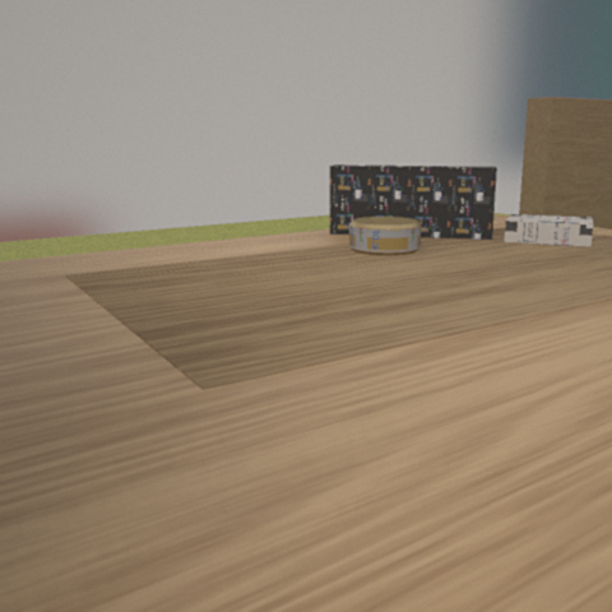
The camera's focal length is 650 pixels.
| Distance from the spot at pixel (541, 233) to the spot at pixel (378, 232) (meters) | 0.227 |
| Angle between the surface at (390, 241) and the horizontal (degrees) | 90 |
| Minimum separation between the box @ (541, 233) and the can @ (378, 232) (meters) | 0.126 |
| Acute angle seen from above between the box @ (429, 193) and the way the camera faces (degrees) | 75 |
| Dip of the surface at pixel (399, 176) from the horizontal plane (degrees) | 90 |
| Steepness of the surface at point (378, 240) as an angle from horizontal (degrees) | 90 |
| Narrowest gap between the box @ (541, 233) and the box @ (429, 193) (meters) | 0.017 |
